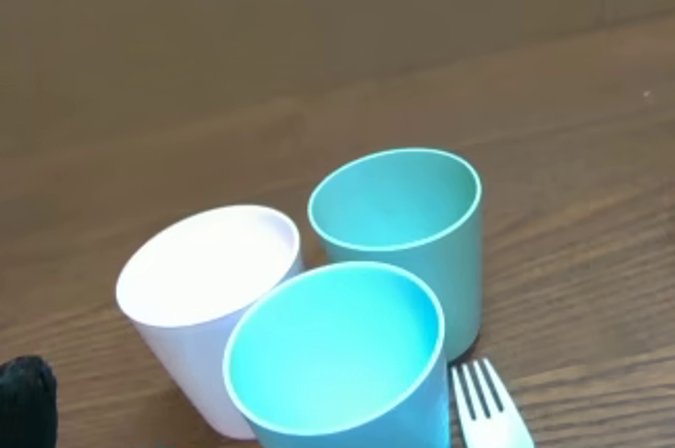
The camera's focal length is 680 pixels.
(1) Report fingertip-to-cup @ (204, 268) range. Round it.
Solution: About 22 centimeters from the cup @ (204, 268).
